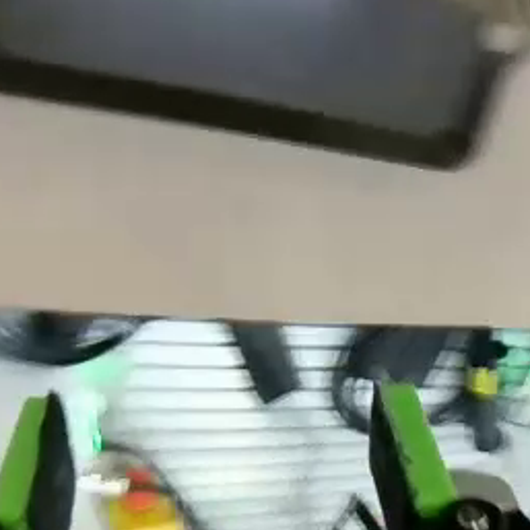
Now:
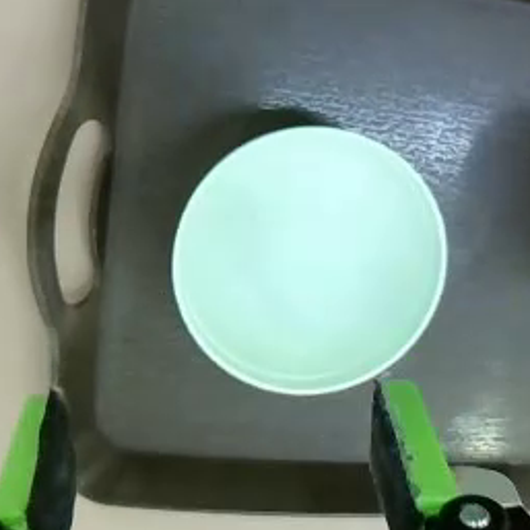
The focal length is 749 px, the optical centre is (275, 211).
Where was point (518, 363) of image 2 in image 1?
[326, 29]
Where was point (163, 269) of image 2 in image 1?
out of view
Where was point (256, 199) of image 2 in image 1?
out of view
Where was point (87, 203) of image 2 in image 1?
out of view
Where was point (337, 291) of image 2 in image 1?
out of view
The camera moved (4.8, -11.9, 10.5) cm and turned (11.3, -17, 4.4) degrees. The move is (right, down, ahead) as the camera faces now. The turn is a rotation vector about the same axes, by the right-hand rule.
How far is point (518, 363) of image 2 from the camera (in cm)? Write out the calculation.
Same point in image 1: (326, 29)
Lens distortion: too large to triangulate
Depth: about 39.0 cm
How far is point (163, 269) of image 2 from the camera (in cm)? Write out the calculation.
Same point in image 1: out of view, so can't triangulate
Depth: about 35.4 cm
